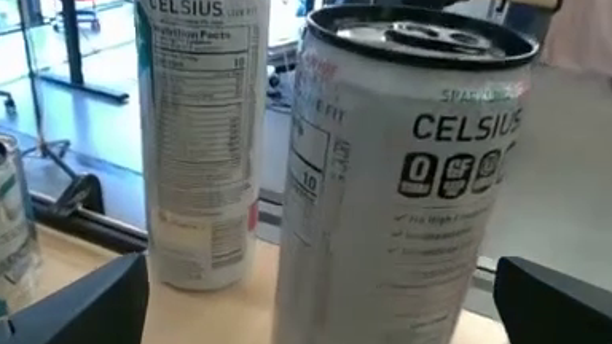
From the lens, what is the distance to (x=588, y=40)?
4.250m

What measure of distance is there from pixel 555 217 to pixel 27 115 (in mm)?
2750

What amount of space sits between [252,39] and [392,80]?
0.116 meters

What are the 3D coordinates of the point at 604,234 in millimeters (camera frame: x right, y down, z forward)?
(1306, 278, 2296)

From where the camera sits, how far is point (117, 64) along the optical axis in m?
3.611

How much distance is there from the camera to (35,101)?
8.161 ft

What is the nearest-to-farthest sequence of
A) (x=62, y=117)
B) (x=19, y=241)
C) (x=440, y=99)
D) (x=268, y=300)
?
(x=440, y=99), (x=268, y=300), (x=19, y=241), (x=62, y=117)

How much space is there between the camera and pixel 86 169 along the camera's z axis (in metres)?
2.373

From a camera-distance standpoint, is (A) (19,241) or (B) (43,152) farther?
(B) (43,152)

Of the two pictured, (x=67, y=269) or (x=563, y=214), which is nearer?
(x=67, y=269)

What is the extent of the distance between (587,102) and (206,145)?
14.008 feet

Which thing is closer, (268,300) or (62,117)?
(268,300)

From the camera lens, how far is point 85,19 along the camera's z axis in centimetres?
398.7

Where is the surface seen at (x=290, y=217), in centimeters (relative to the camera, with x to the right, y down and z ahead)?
(-0.4, 1.3, 14.1)

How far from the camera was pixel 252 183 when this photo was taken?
249 millimetres

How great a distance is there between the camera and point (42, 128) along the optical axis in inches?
97.35

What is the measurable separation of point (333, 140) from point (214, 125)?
112 millimetres

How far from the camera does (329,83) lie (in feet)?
0.379

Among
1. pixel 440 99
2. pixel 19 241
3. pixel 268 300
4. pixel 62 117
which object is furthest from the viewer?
pixel 62 117

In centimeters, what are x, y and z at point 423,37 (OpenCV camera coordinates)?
(2.8, -3.2, 12.6)

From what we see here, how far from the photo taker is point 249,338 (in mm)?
240

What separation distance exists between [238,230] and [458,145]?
159mm

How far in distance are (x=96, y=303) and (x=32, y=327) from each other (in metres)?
0.011
